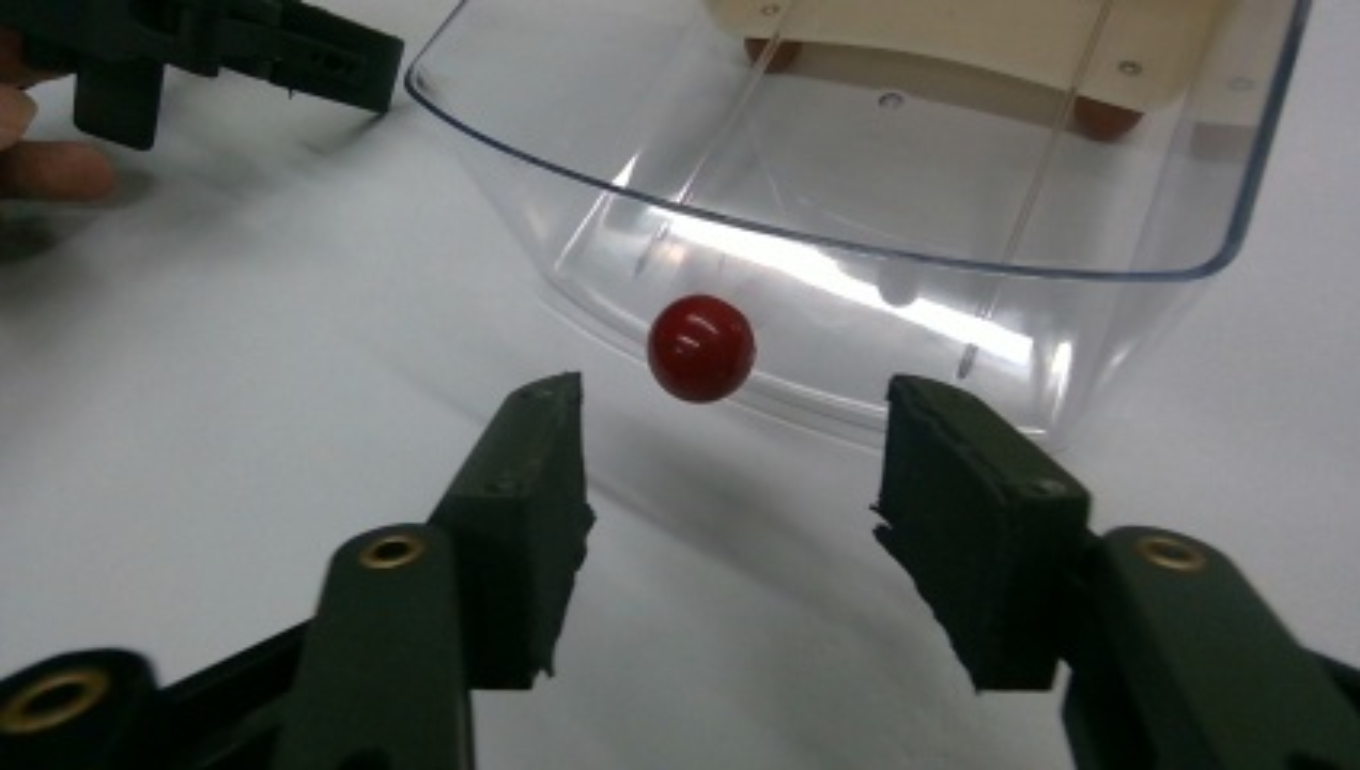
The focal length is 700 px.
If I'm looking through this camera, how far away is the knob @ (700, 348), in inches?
4.3 inches

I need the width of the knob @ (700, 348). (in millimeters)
17 millimeters

